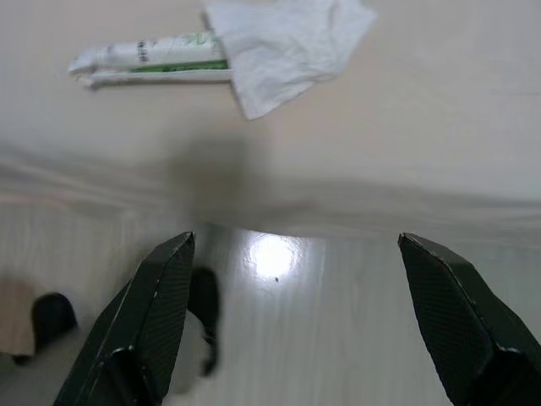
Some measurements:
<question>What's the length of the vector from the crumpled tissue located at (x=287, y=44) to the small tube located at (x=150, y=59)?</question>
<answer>8.5cm</answer>
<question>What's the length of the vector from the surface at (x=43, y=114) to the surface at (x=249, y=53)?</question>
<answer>13.0cm</answer>
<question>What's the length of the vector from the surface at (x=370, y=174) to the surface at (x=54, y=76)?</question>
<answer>20.6cm</answer>
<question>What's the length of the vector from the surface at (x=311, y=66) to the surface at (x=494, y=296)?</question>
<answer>17.9cm</answer>
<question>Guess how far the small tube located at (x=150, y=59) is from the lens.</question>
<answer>20.5cm</answer>
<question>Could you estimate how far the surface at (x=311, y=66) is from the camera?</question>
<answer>21.8cm</answer>
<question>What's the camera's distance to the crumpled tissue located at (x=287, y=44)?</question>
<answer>21.4cm</answer>
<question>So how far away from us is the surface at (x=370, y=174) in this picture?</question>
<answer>22.8cm</answer>
